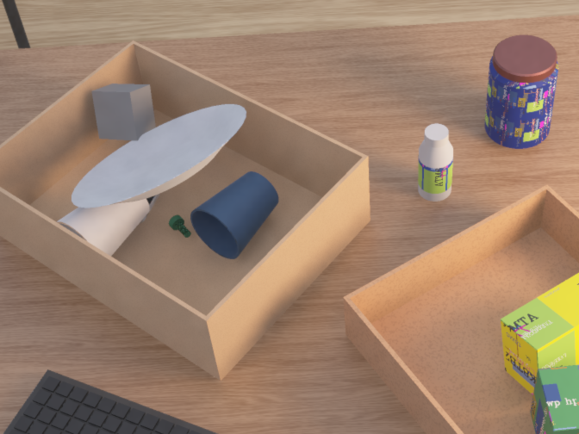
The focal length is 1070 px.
1. the depth at the cup at (235,213)? I need it in m. Round it.
1.3
2. the depth at the jar at (520,91)? I need it in m. Round it.
1.4
3. the depth at the bolt at (179,226)? I need it in m. Round it.
1.4
4. the depth at the spot at (144,95)? I need it in m. Round it.
1.4
5. the depth at the block at (123,111)? I need it in m. Round it.
1.4
